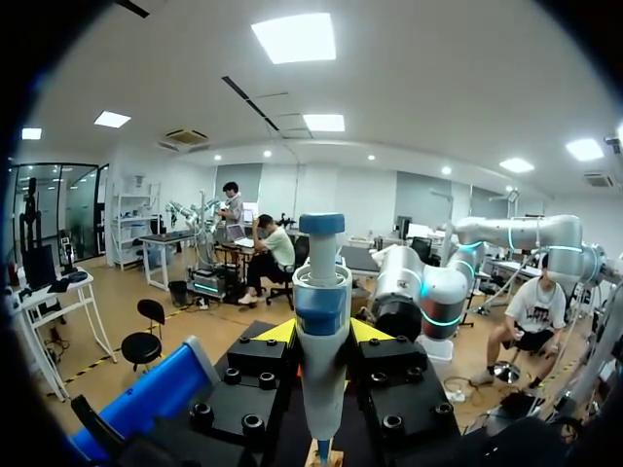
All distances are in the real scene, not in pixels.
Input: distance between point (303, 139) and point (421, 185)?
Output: Approximately 339.2 cm.
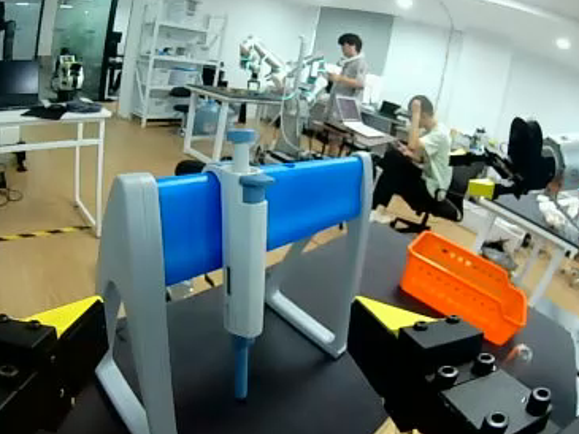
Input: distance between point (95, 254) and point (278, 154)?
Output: Approximately 180.1 cm.
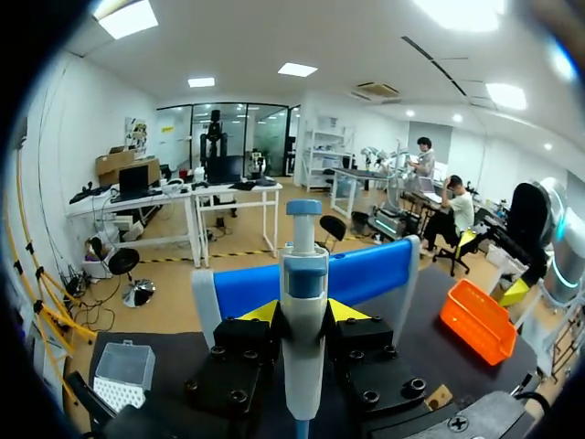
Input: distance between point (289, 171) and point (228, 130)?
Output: Approximately 228.5 cm.
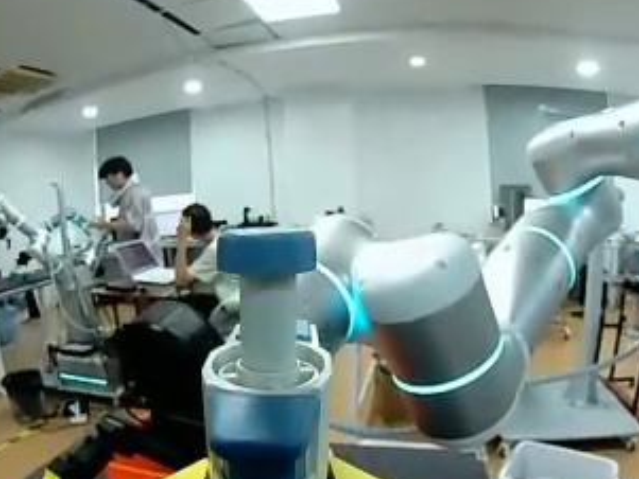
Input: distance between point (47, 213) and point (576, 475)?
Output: Approximately 612.5 cm.
